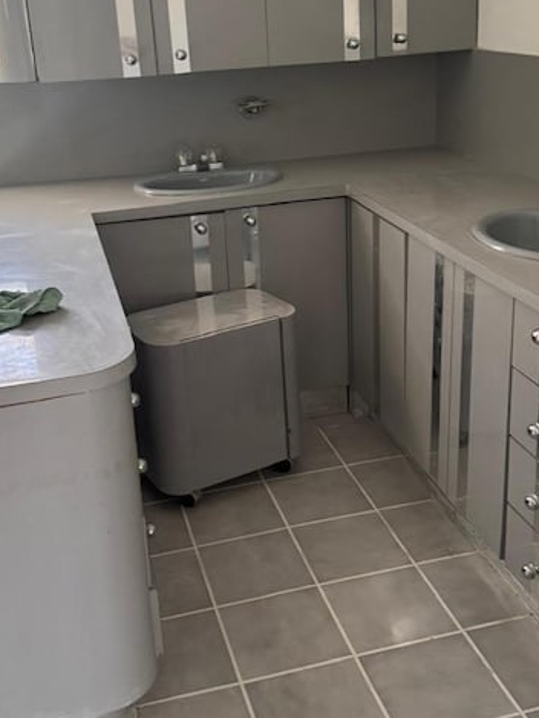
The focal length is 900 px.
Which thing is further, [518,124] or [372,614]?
[518,124]

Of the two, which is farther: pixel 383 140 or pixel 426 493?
pixel 383 140

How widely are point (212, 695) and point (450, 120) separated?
2101mm

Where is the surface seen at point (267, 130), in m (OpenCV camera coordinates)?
(-0.01, -0.80, 3.11)

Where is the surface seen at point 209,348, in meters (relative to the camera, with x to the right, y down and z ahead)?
(-0.16, -0.03, 2.44)

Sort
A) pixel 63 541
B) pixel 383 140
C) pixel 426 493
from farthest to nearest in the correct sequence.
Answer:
1. pixel 383 140
2. pixel 426 493
3. pixel 63 541

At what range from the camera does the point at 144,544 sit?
1786 mm

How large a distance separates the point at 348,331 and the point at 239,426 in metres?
0.59

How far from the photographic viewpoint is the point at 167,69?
270 centimetres

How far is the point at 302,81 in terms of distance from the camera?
121 inches

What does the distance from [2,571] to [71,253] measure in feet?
2.97

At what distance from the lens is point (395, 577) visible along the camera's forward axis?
2263mm

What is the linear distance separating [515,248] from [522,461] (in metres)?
0.47

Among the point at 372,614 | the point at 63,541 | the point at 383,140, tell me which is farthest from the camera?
the point at 383,140

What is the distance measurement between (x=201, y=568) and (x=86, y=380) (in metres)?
0.94

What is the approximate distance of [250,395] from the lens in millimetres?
2548

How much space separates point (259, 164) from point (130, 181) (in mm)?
461

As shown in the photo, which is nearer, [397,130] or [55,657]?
[55,657]

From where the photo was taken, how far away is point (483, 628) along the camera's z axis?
2.09 metres

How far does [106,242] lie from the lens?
8.65 ft

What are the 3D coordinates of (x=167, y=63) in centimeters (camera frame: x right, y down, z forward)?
(-31, -91, 269)

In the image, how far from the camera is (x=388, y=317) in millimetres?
2608

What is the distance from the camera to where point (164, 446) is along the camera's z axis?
2496mm
